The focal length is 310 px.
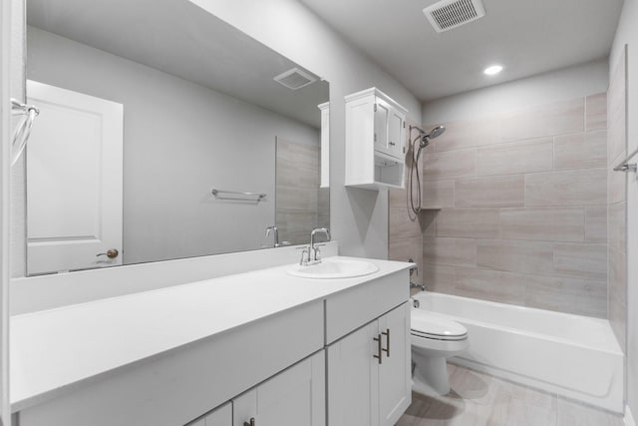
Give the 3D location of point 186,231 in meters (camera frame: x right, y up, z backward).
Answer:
(-0.55, -0.08, -1.31)

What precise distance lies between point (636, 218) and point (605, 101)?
1.41 m

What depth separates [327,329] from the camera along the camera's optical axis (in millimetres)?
1157

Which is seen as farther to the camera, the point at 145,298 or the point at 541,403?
the point at 541,403

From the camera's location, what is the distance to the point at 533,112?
2758 millimetres

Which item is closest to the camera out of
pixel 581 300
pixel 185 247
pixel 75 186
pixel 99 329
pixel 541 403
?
pixel 99 329

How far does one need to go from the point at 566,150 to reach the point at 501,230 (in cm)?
83

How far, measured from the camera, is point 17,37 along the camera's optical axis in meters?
0.94

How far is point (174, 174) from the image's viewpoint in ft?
4.18

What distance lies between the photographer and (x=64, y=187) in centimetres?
99

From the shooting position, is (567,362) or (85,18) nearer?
(85,18)

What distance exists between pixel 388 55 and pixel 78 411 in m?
2.66

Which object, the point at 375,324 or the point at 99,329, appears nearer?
the point at 99,329

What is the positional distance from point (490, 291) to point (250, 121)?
2.68 meters

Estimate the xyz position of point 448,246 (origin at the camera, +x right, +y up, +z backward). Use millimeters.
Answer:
(1320, -346, -3215)

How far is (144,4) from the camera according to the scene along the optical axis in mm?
1196

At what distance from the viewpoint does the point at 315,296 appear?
1.10 m

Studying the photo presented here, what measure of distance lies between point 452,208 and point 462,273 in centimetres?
66

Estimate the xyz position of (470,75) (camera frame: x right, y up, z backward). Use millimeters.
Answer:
(1331, 1212, -2771)

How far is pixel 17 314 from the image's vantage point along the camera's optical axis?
2.93 feet

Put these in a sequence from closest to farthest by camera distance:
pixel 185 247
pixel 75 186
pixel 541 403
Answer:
pixel 75 186 < pixel 185 247 < pixel 541 403

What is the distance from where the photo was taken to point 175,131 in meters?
1.28

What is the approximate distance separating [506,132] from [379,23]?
1.64 m
